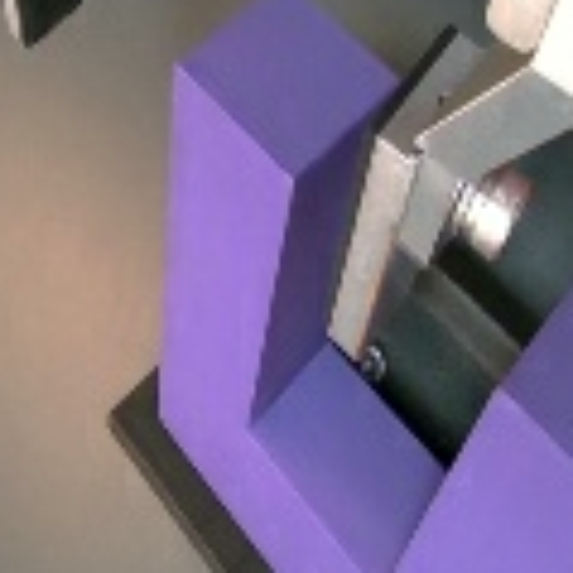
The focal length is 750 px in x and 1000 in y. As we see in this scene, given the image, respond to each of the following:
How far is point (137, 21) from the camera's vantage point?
25.4 centimetres

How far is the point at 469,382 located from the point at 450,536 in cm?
6.9

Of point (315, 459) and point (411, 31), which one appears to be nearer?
point (315, 459)

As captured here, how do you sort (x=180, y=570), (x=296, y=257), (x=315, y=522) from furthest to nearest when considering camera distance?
1. (x=180, y=570)
2. (x=315, y=522)
3. (x=296, y=257)

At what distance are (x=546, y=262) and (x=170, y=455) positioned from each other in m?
0.11

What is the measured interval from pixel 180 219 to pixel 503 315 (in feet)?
0.24

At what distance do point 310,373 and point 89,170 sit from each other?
11.5 cm

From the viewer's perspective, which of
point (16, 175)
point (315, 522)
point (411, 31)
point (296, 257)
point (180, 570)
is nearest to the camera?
point (296, 257)

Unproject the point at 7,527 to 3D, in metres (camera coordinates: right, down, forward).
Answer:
(-0.109, 0.071, 0.282)

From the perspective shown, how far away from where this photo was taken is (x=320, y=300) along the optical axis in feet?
0.57

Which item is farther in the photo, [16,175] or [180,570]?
[16,175]

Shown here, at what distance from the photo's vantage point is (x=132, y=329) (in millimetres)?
256

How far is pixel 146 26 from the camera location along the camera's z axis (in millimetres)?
252

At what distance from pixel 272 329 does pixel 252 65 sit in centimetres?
4.1

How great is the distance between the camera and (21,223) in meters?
0.28

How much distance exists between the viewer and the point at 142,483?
0.26 metres

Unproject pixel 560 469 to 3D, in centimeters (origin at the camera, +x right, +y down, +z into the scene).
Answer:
(3.8, 2.0, 11.5)

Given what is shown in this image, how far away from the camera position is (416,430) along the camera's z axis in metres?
0.21

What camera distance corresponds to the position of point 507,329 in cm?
16.5

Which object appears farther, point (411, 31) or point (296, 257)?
point (411, 31)

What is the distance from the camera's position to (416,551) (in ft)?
0.49

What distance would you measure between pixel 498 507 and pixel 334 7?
5.26 inches

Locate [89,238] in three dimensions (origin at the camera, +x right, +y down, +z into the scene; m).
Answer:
(-0.071, -0.013, 0.263)
